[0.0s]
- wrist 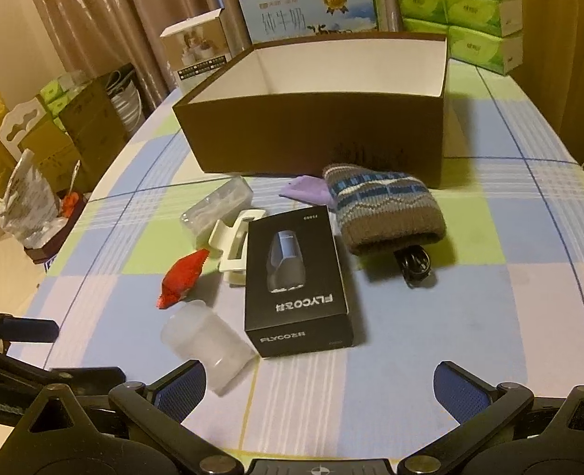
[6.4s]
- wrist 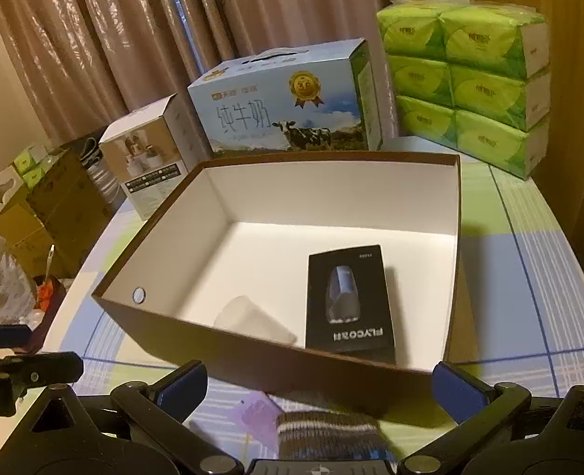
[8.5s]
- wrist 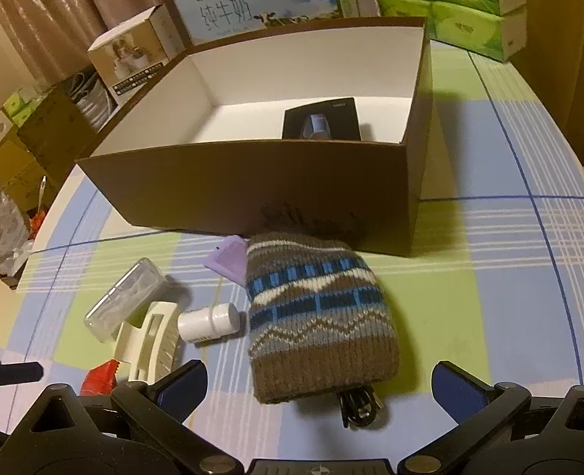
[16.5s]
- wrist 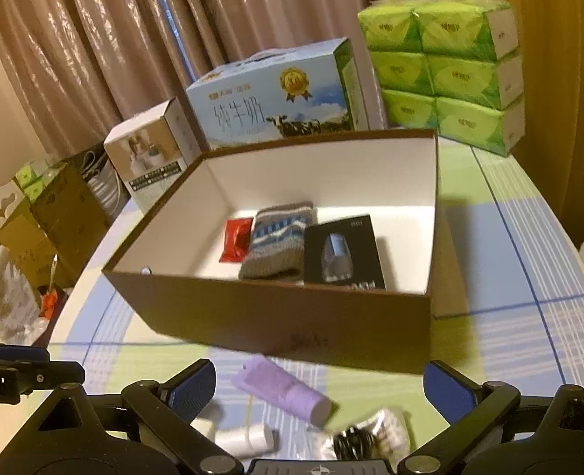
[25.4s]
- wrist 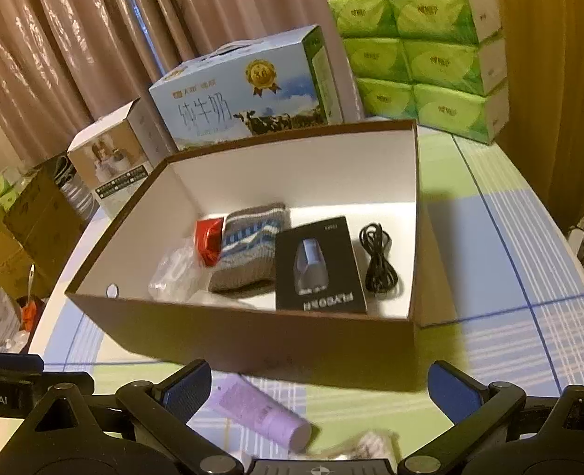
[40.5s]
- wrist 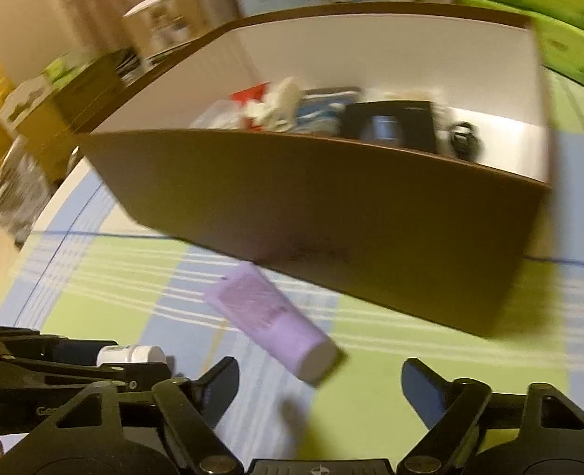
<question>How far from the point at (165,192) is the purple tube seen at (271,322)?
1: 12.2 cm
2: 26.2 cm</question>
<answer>1</answer>
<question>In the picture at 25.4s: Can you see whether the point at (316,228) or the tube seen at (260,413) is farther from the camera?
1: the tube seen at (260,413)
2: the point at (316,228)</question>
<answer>2</answer>
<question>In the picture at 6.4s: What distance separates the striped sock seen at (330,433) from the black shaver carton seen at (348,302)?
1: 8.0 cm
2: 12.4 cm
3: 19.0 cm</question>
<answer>2</answer>
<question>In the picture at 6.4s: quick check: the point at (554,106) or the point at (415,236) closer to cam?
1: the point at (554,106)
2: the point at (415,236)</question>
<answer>2</answer>
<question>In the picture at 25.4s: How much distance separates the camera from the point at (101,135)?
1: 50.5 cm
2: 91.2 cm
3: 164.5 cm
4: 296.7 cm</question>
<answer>1</answer>
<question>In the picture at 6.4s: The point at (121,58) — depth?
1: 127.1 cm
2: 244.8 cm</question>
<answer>1</answer>
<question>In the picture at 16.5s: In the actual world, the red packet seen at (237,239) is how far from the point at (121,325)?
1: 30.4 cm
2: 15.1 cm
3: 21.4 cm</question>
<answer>3</answer>
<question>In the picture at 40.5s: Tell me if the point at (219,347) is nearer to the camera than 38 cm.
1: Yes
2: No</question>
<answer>1</answer>
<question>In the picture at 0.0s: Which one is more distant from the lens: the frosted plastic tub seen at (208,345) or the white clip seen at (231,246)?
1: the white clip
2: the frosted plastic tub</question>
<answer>1</answer>
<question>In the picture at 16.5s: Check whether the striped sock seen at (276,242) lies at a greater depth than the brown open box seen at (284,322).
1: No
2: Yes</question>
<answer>2</answer>
